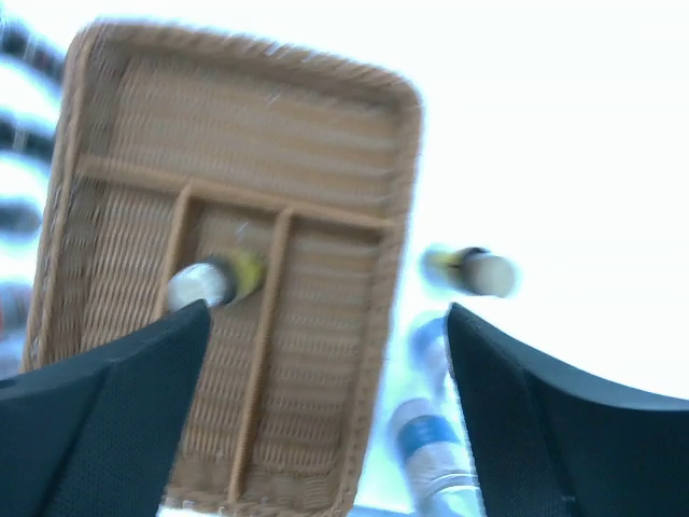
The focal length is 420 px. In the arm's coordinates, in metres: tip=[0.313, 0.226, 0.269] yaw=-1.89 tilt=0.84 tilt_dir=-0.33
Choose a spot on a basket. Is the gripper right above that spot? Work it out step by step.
Basket: at (205, 144)
Going straight down, the gripper lands at: (334, 269)
Offset right in the image ≈ -0.121 m
Offset up in the image ≈ 0.116 m
Image right, in the arm's axes = (cos(yaw), sin(yaw)) = (cos(-1.89), sin(-1.89)) = (-0.314, -0.949)
Image up, in the arm's axes = (-sin(yaw), cos(yaw)) = (0.949, -0.314)
Move = offset right × image right + offset up × image up = -0.121 × (-0.314, -0.949) + 0.116 × (0.949, -0.314) = (0.148, 0.078) m
Target = tip + move = (0.313, 0.226) + (0.148, 0.078) = (0.461, 0.304) m
Distance to move = √(0.148² + 0.078²) = 0.167 m
Lined up (within 0.02 m)? 0.167 ≥ 0.02, so no
